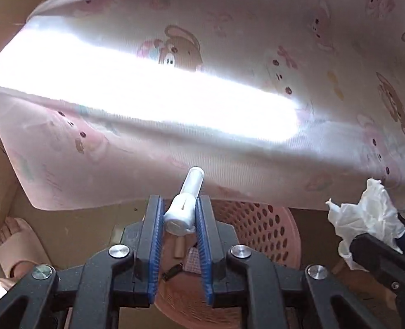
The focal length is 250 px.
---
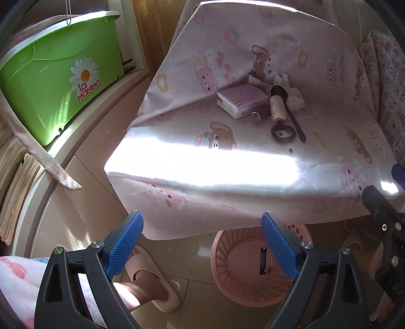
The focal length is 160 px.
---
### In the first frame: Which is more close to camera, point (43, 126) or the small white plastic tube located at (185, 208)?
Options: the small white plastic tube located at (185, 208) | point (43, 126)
the small white plastic tube located at (185, 208)

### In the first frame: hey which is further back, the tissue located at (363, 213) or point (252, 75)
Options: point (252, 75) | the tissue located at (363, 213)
point (252, 75)

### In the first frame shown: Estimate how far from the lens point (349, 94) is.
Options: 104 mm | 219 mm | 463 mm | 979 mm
219 mm

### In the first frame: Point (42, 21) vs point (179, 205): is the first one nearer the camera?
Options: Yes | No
No

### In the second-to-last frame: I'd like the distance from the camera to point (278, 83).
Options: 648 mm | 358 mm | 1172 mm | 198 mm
198 mm

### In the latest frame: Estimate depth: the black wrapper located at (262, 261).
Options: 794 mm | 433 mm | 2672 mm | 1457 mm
433 mm

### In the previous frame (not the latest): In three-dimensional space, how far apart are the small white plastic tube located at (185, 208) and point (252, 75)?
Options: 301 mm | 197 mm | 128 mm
128 mm

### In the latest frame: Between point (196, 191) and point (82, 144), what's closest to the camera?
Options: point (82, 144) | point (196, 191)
point (196, 191)

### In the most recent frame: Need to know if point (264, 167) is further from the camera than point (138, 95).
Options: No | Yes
No

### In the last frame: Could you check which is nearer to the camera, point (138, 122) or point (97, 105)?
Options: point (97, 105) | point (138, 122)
point (138, 122)

